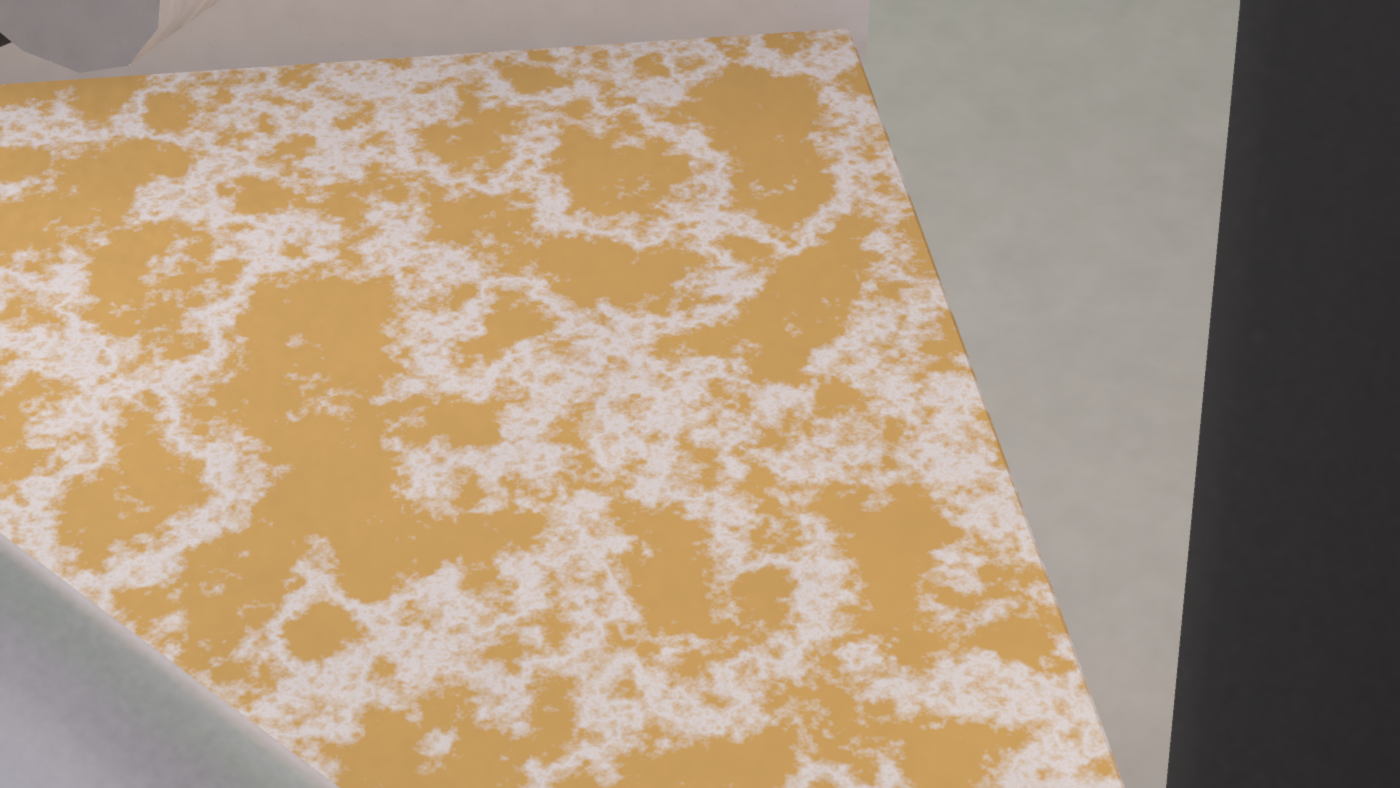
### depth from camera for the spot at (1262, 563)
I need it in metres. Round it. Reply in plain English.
I'd estimate 0.4 m.

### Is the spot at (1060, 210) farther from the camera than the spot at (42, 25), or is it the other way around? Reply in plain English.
That would be the spot at (1060, 210).

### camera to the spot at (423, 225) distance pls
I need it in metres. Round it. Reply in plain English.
Somewhere near 1.2 m.

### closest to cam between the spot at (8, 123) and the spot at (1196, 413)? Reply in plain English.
It looks like the spot at (8, 123) is nearer.

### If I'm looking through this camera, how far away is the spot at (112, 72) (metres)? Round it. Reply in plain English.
Roughly 1.2 m from the viewpoint.

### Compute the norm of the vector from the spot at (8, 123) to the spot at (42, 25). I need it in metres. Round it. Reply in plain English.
Just about 0.8 m.

